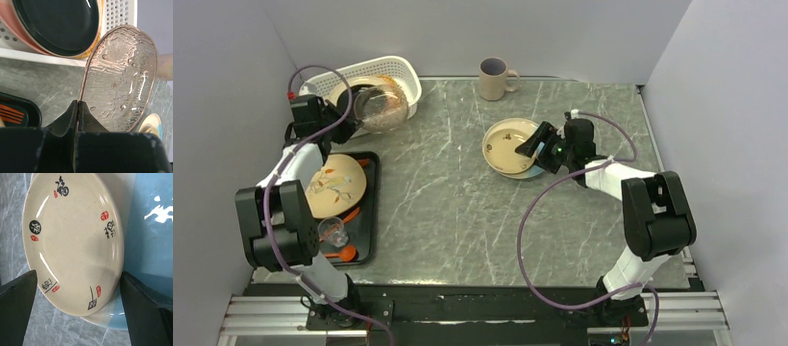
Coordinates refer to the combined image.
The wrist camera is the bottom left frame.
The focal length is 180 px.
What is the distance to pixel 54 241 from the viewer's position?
0.689ft

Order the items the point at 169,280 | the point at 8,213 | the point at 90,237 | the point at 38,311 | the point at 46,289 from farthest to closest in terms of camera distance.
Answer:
1. the point at 8,213
2. the point at 38,311
3. the point at 46,289
4. the point at 90,237
5. the point at 169,280

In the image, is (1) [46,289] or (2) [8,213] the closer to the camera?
(1) [46,289]

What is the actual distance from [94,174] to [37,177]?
0.263 feet

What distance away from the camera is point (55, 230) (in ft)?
0.67

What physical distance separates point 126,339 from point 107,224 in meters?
0.15

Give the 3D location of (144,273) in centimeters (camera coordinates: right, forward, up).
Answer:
(4.4, 13.5, -1.0)

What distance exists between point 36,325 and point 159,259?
1.102 ft

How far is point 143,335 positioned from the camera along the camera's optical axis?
0.09m

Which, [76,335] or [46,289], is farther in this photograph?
[76,335]

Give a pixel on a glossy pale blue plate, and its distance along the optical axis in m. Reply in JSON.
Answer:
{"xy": [171, 226], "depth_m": 0.116}

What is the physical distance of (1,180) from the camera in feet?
1.32

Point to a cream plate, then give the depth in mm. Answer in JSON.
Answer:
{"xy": [71, 226], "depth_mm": 185}

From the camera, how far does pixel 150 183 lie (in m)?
0.12

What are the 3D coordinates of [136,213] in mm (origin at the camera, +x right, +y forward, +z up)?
(38, 132, 35)

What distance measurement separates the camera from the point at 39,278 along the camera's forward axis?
223 mm

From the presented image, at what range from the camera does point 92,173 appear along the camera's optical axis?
5.07 inches

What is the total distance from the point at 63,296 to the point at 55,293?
12mm

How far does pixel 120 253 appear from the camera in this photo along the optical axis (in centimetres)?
12.8
